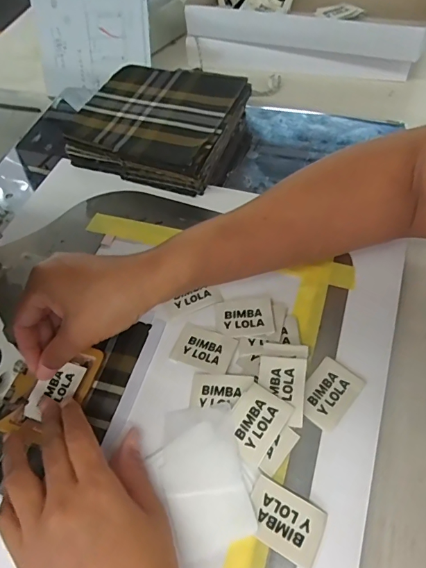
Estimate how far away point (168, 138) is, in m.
0.441
